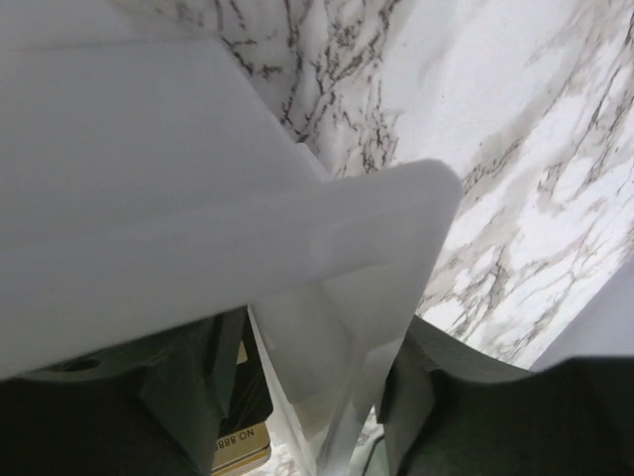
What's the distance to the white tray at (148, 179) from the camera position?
2.3 in

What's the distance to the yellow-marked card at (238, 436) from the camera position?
5.2 in

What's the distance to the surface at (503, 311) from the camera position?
13.3 in

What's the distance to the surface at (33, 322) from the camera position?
1.5 in

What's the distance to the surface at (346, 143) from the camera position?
5.4 in

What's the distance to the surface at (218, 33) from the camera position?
3.8 in

